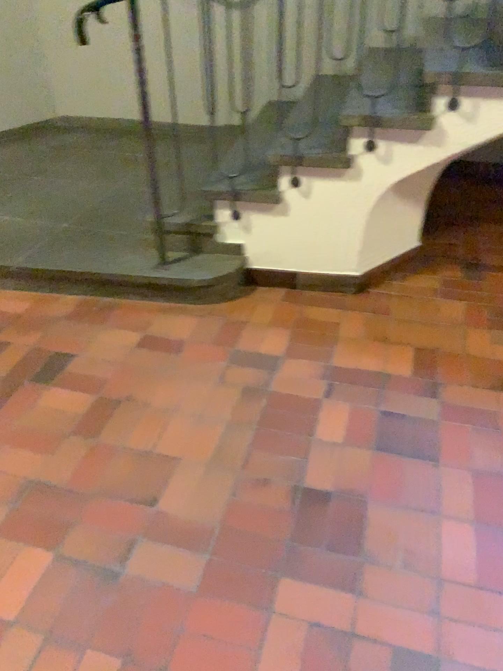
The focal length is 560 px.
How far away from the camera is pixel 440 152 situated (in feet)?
7.19

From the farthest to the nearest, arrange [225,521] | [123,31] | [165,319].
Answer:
[123,31] > [165,319] > [225,521]

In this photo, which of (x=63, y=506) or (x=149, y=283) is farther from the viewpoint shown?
(x=149, y=283)

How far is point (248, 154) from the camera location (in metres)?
2.93

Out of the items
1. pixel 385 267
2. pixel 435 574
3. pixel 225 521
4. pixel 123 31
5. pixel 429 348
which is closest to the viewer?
pixel 435 574

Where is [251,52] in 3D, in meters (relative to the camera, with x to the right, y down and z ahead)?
(0.01, -1.88, 3.78)

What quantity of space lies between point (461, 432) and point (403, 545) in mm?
513

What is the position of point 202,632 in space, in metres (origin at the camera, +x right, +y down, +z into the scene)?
(-0.12, 0.74, 1.35)

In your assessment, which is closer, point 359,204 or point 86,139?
point 359,204

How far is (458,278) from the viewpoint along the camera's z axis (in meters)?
2.73

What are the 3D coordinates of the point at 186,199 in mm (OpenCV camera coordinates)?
(-324, -650, 2795)

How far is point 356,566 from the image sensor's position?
58.7 inches

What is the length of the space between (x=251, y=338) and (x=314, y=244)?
0.56m

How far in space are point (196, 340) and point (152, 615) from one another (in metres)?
1.17

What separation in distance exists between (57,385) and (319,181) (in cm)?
136

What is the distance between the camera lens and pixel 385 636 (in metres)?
1.34

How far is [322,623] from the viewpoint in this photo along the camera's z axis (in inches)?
53.9

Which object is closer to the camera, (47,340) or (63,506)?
(63,506)

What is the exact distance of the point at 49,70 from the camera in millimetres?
4270

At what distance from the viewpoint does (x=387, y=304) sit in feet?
8.38

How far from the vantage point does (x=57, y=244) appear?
9.14 ft

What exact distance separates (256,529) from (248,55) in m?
3.30

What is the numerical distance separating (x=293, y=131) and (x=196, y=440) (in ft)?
6.12
